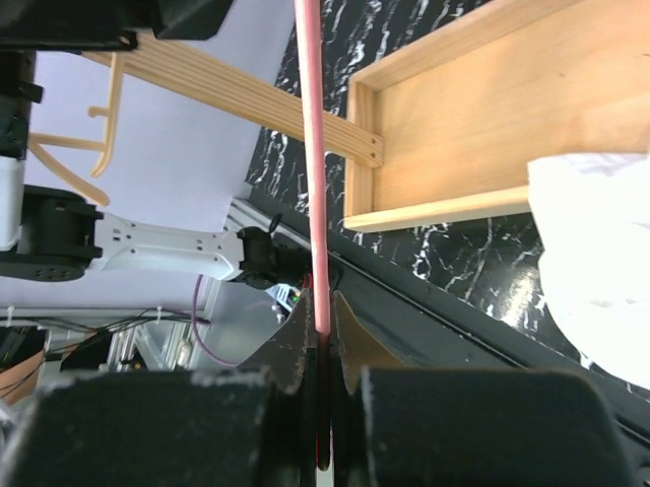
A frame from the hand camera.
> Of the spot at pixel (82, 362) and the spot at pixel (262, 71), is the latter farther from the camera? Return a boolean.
false
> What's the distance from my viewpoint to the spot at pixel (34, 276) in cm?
41.5
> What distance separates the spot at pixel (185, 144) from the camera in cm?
81.3
